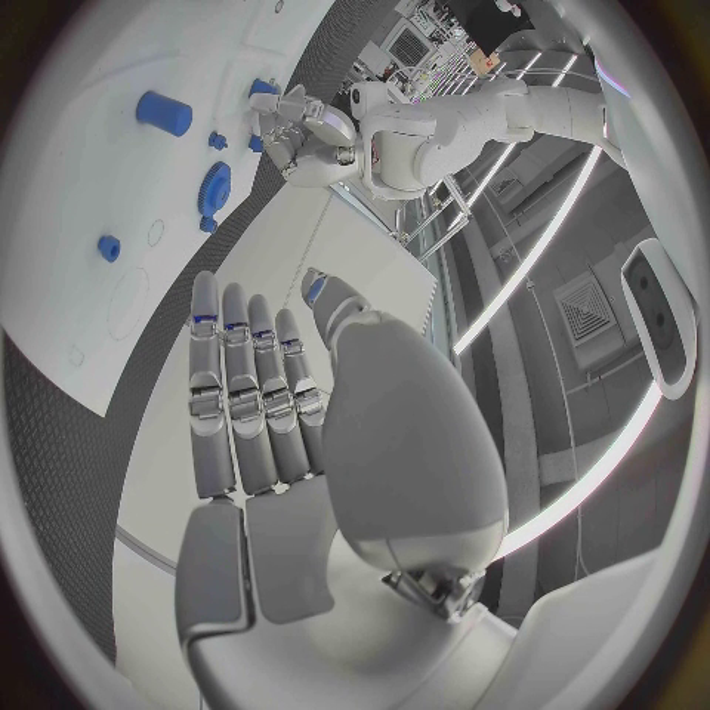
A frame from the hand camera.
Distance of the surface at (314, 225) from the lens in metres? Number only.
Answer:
1.23
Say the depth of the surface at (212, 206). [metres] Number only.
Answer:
0.21
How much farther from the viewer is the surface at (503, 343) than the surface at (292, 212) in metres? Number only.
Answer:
0.65
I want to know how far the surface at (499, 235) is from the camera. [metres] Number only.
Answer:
2.06
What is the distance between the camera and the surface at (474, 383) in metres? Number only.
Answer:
2.00
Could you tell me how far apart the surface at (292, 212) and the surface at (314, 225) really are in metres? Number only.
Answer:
0.17
